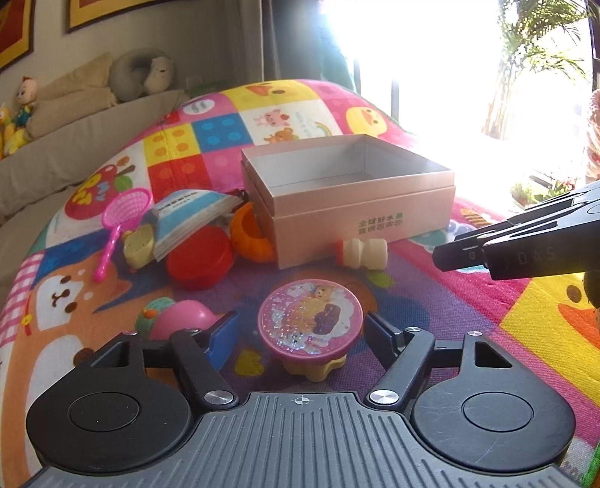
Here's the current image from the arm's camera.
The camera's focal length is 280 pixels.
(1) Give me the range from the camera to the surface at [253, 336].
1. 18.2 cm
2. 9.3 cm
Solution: 1. 18.2 cm
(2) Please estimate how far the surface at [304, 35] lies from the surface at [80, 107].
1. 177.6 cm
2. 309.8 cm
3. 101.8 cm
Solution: 3. 101.8 cm
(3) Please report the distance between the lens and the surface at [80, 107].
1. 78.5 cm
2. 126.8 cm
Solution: 1. 78.5 cm
